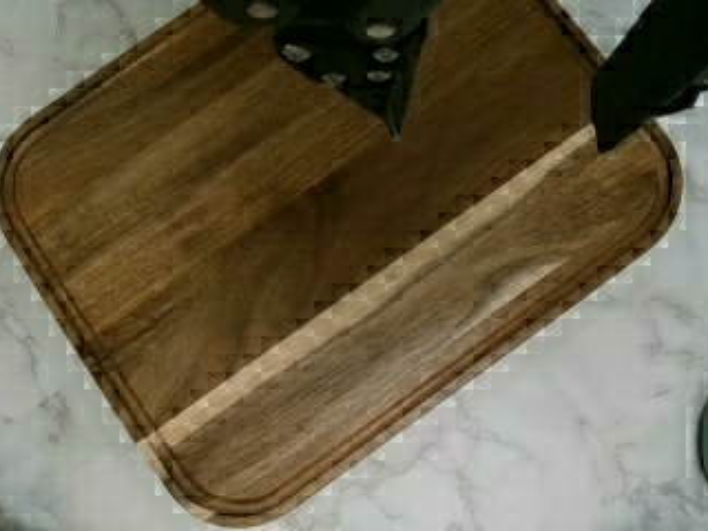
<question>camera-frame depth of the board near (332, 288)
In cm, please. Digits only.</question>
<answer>44.5</answer>
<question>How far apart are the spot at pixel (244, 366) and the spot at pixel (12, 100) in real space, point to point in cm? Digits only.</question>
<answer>25.0</answer>
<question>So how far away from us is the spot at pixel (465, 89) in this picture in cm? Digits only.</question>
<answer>45.9</answer>
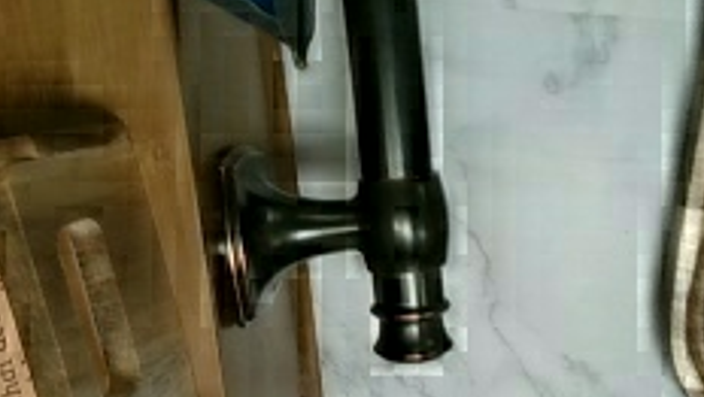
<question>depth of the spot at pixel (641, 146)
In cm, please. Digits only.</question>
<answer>33.8</answer>
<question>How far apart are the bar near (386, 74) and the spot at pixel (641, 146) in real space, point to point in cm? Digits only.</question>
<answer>12.0</answer>
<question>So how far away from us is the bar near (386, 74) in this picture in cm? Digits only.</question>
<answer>26.6</answer>
